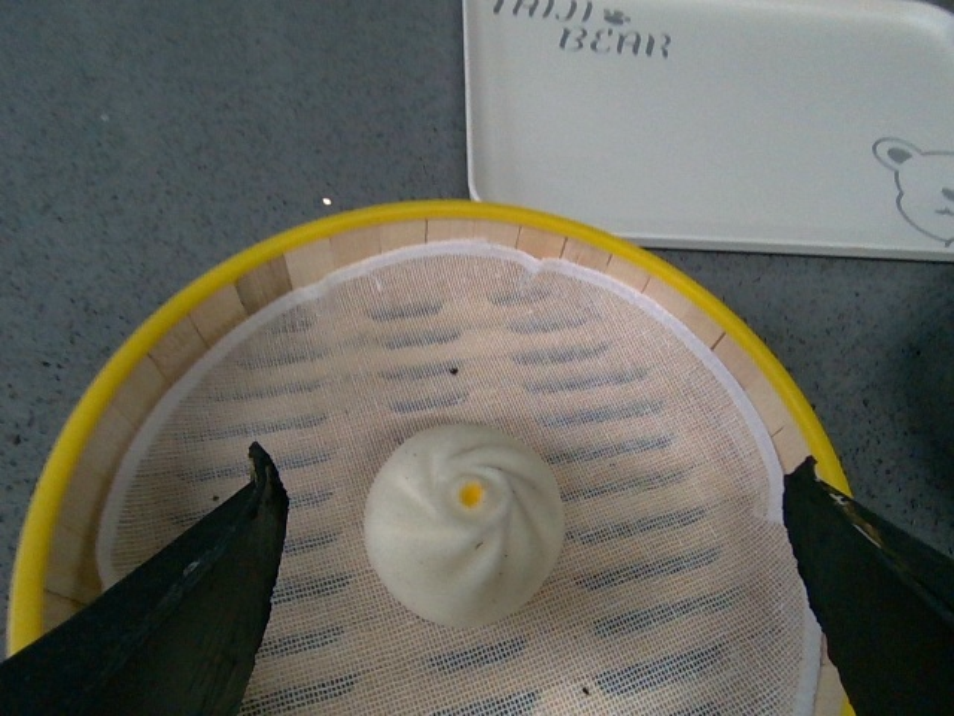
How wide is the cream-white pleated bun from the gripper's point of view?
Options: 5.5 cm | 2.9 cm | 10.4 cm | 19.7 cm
5.5 cm

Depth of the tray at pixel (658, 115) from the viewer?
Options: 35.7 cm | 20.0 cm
35.7 cm

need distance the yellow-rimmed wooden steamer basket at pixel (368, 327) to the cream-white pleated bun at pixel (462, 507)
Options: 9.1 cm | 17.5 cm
9.1 cm

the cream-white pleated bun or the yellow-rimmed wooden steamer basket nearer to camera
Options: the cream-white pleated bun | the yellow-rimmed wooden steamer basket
the cream-white pleated bun

